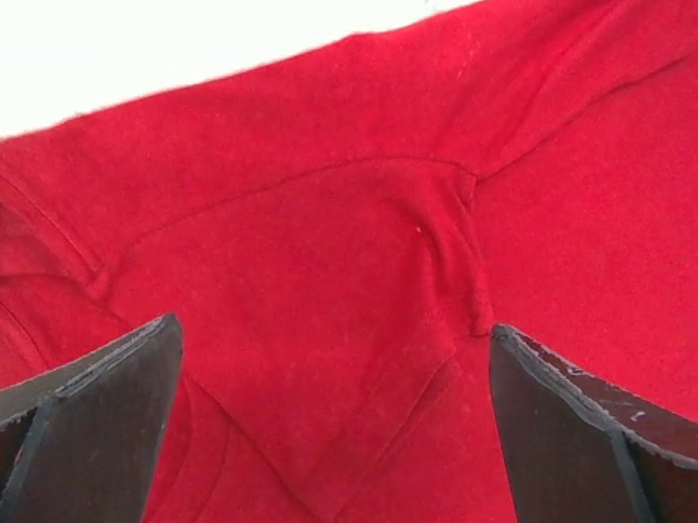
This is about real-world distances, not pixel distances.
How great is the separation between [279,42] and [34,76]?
0.422ft

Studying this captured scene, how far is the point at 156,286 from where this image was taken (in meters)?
0.292

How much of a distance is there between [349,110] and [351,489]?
8.30 inches

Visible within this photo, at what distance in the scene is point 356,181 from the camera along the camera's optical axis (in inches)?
12.98

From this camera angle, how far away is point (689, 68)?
0.409m

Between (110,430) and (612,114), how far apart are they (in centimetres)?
37.9

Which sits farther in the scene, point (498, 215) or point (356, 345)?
point (498, 215)

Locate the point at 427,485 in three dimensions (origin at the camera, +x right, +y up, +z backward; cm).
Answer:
(4.5, -12.7, -32.7)

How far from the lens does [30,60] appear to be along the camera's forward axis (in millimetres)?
294

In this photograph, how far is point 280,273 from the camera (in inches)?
12.27

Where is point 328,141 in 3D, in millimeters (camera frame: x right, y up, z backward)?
(-12, 67, -328)

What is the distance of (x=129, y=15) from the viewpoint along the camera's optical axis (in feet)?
1.015

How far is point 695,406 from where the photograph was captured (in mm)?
384

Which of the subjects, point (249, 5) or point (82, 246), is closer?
point (82, 246)

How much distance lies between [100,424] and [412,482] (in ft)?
0.834

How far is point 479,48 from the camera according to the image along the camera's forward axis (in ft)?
1.175

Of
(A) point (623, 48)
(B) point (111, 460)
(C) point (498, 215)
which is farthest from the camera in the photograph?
(A) point (623, 48)

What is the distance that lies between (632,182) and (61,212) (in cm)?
34.8

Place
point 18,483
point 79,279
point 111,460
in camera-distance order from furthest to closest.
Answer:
point 79,279 > point 111,460 > point 18,483

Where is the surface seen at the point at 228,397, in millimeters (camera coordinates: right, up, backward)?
(-61, -70, -297)

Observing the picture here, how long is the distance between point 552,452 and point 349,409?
224mm

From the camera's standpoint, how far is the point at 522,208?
0.361 metres

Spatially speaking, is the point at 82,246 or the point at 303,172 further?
the point at 303,172
